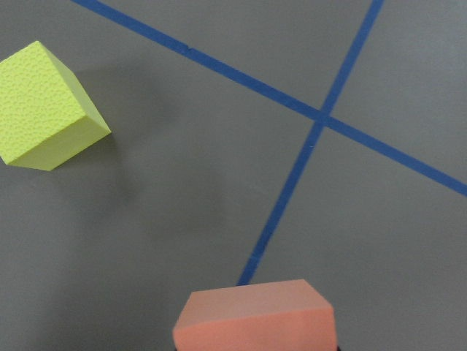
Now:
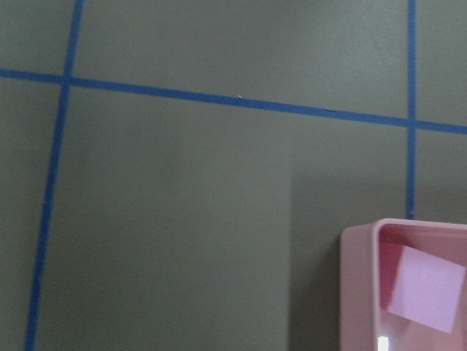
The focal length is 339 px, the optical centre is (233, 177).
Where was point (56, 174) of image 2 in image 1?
[276, 227]
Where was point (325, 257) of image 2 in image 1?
out of view
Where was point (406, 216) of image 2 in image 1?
out of view
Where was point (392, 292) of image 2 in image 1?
out of view
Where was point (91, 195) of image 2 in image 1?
[309, 267]
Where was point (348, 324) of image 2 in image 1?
out of view
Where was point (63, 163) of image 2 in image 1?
[288, 216]
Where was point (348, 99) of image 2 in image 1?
out of view
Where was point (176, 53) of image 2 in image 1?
[454, 122]
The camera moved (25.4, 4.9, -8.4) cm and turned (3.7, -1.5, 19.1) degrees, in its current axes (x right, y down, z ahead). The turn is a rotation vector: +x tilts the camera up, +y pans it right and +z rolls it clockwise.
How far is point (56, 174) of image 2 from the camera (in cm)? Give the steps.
Same point in image 1: (276, 227)
Lens distortion: small
Corrected for the turn = (276, 227) rotated by (-3.7, 1.5, -19.1) degrees = (303, 231)
Disparity in x = 303 - 56 = 247 px
Pixels from centre = 303 - 233 = 70 px
Depth = (focal length × move right - pixels from centre × move ahead) / disparity = (339 × 25.4 - 70 × (-8.4)) / 247 = (8610.6 - (-588)) / 247 = 9198.6 / 247 = 37.2 cm
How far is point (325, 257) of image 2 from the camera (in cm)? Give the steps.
Same point in image 1: out of view, so can't triangulate
Estimated depth ≈ 37.4 cm
